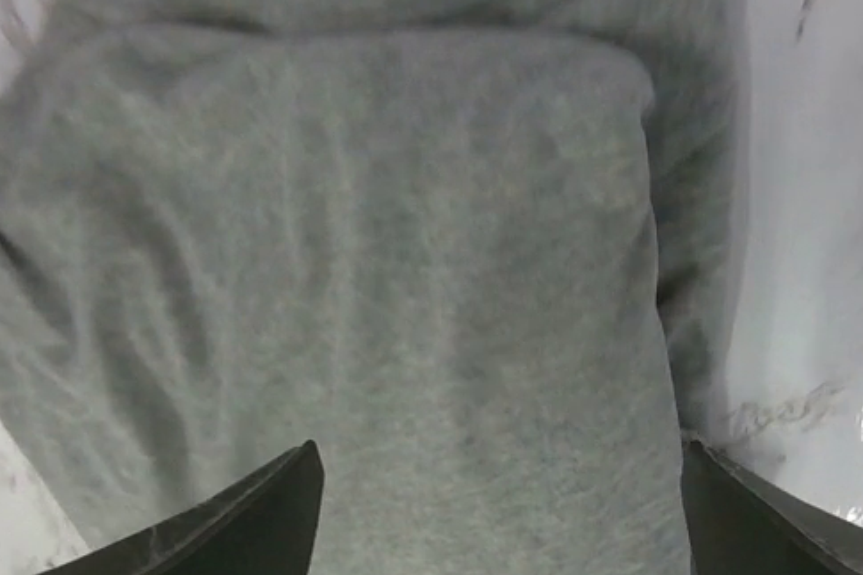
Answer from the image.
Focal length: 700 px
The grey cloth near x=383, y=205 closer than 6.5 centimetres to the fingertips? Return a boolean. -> false
